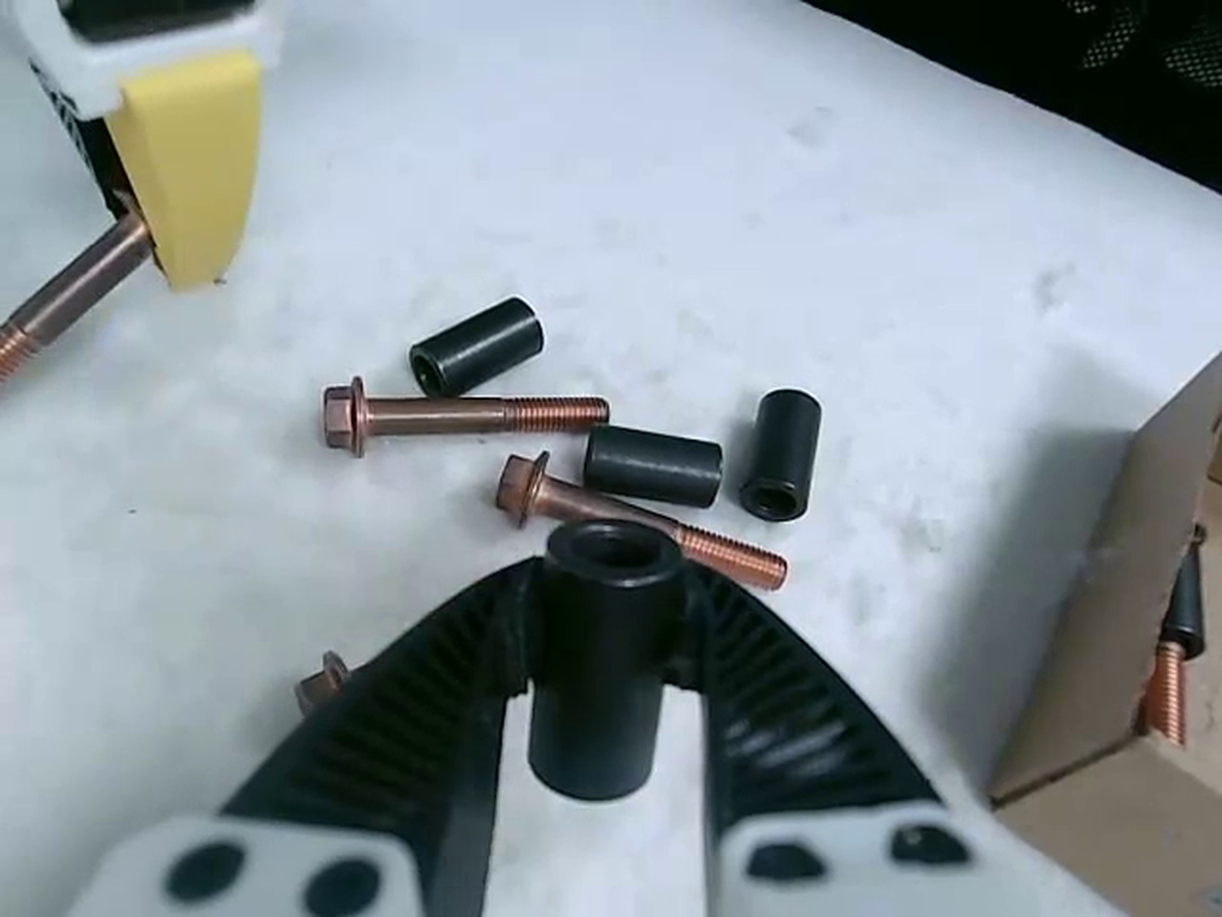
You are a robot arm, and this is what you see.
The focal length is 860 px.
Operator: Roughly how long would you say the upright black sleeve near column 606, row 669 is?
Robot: Maybe 0.043 m.
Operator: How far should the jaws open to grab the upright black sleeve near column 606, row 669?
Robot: About 0.019 m.
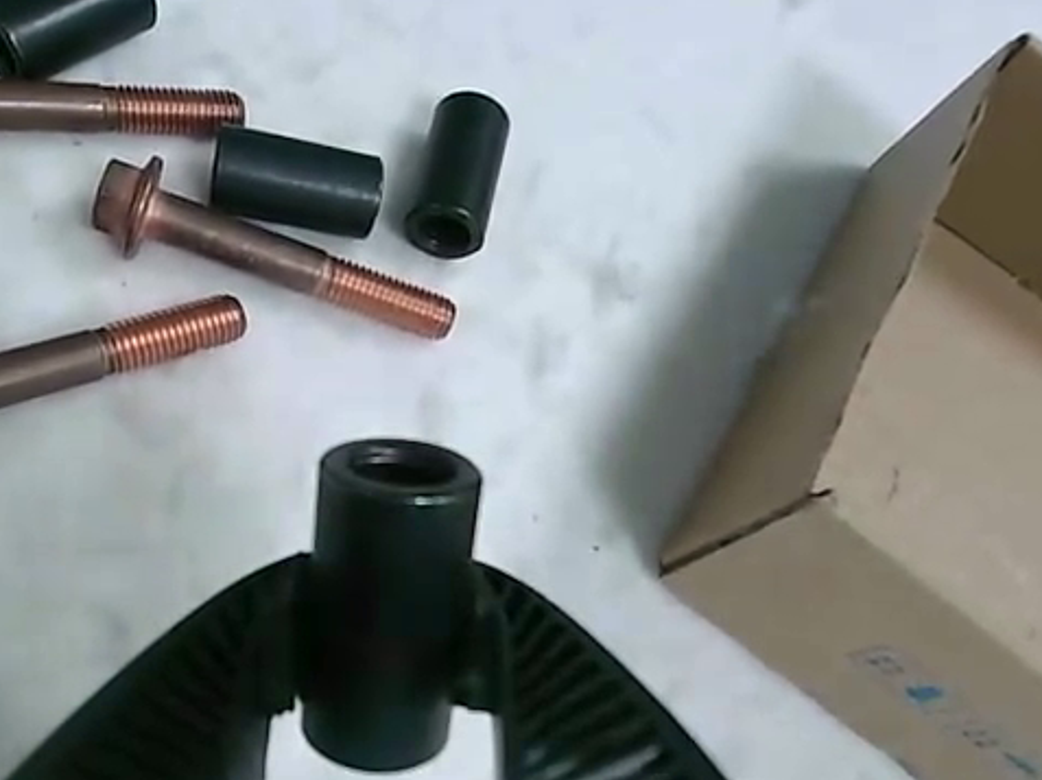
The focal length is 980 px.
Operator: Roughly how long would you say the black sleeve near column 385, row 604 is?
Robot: Maybe 0.042 m.
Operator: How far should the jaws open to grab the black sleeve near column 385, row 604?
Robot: About 0.024 m.
